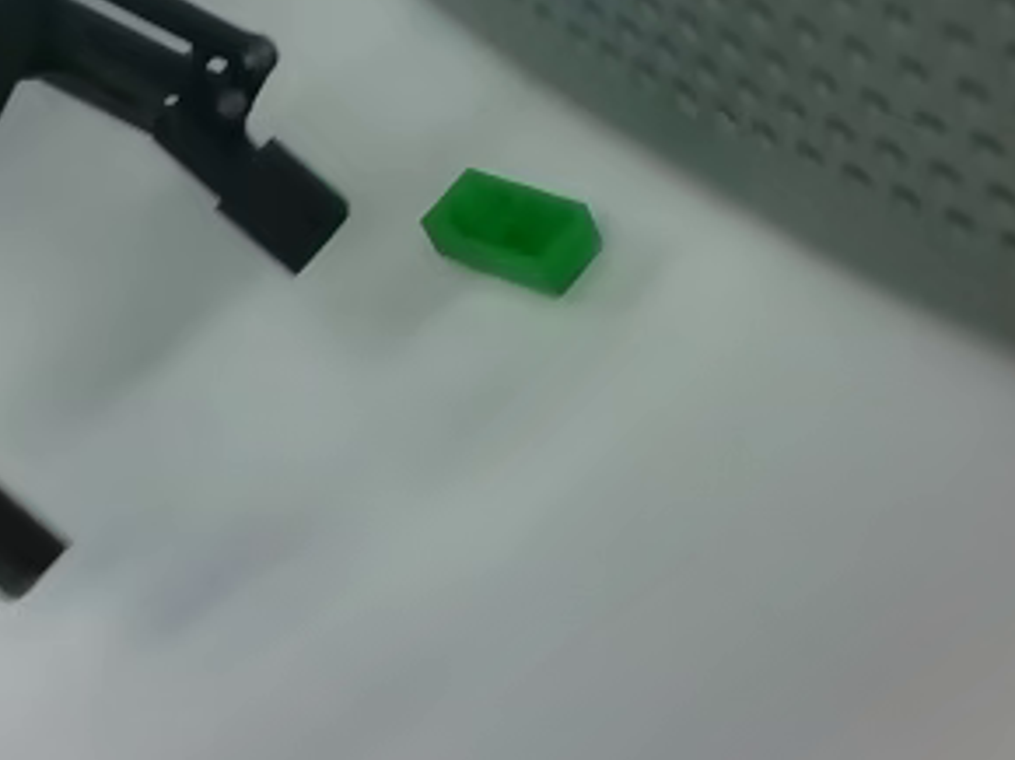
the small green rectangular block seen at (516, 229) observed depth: 39.1 centimetres.
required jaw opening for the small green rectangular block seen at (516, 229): 1.8 centimetres.
